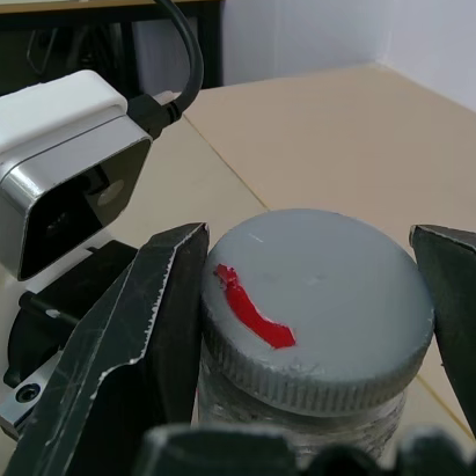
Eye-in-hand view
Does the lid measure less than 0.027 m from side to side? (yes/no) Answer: No
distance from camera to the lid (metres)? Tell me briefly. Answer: 0.084 m from the camera.
